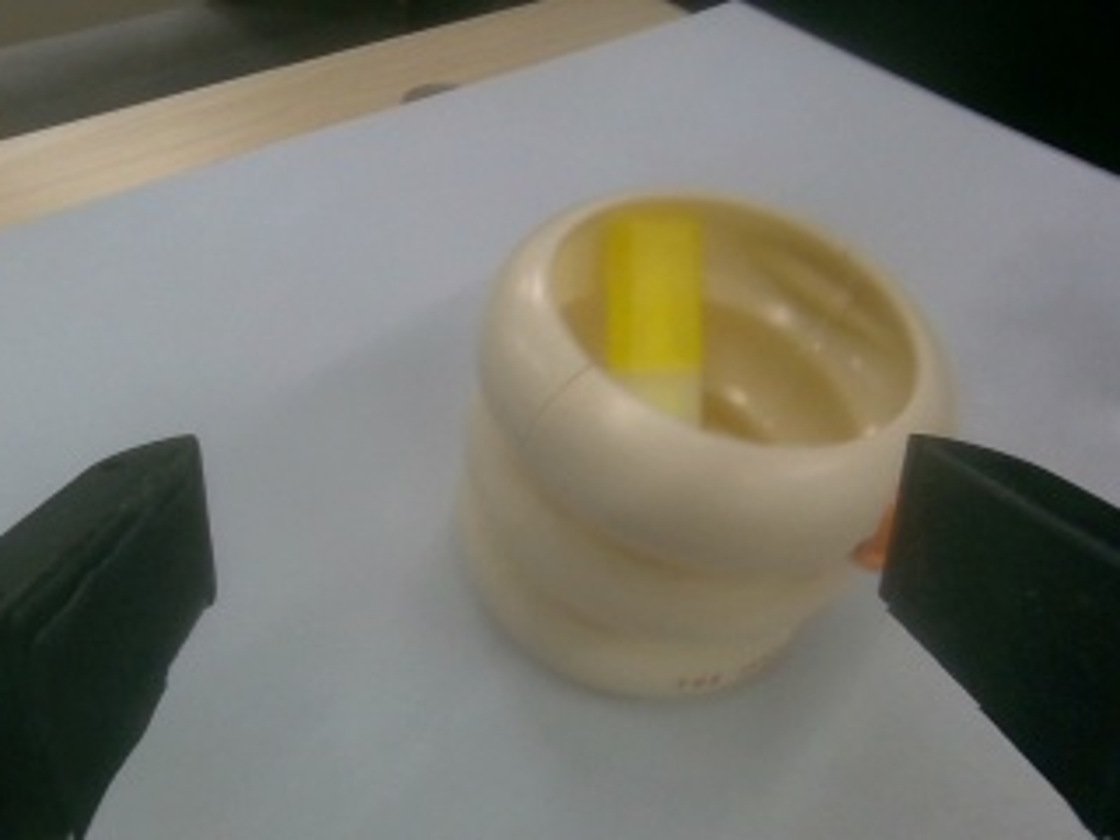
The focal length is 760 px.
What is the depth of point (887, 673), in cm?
21.6
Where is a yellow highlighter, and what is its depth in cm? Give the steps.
Pixel: (652, 236)
Opposite edges: (607, 318), (701, 318)
Span in the image = 701 - 607 = 94 px
Physical span ≈ 2.4 cm
Distance = focal length × physical span / span in the image = 760 × 2.4 / 94 = 19.4 cm
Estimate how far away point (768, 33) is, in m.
0.497
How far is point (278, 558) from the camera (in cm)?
22.0
